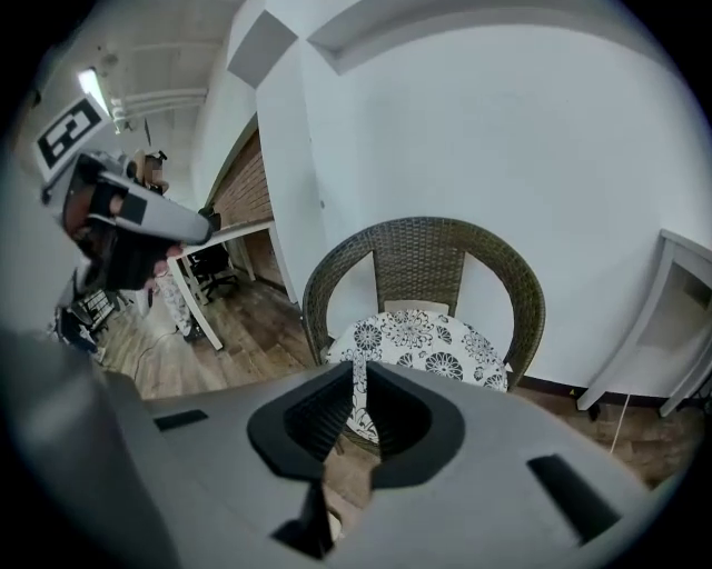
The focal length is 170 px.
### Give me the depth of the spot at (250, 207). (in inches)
Approx. 56.6 inches.

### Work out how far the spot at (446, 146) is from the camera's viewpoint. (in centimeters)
Approx. 38.6 centimeters.

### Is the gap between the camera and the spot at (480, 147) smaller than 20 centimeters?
No.

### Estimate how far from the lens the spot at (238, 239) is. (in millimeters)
Approx. 1934 millimeters.

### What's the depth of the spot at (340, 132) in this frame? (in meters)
Approx. 0.529 meters.

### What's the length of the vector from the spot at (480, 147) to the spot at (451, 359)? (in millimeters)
Approx. 575 millimeters.

